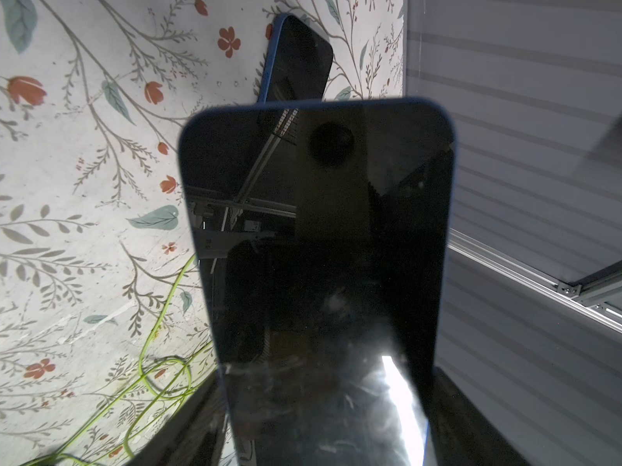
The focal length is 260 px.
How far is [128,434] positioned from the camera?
267 mm

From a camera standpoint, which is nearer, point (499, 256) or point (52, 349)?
point (52, 349)

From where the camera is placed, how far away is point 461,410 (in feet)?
0.232

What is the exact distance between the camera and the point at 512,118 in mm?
384

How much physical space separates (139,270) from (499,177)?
1.891ft

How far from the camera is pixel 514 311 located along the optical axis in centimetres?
62.0

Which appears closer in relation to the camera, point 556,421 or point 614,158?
point 614,158

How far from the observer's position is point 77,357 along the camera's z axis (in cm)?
19.5

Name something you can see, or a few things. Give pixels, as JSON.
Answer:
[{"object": "blue-edged phone", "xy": [315, 242]}]

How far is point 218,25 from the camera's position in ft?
0.560

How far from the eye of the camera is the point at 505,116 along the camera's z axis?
15.30 inches

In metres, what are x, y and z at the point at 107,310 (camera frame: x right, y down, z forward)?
(-0.146, 0.052, 0.196)

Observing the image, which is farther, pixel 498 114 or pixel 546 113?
pixel 498 114

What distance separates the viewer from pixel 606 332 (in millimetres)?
554

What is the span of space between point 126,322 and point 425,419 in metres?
0.223

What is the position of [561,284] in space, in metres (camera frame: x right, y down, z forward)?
(0.593, 0.115, 0.586)

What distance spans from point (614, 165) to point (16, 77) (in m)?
0.596

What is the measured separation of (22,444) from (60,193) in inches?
6.91
